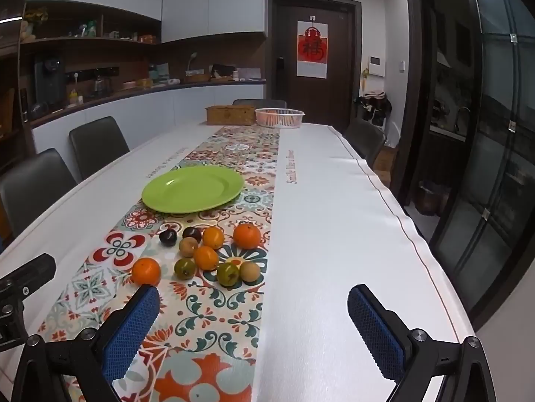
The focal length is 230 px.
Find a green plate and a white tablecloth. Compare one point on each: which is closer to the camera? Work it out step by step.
Green plate: pixel (193, 190), depth: about 48.7 cm
White tablecloth: pixel (336, 259), depth: about 31.9 cm
Comparison: 31.9 < 48.7
Closer: white tablecloth
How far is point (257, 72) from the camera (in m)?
1.966
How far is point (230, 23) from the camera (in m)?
1.501
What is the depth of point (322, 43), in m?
1.873
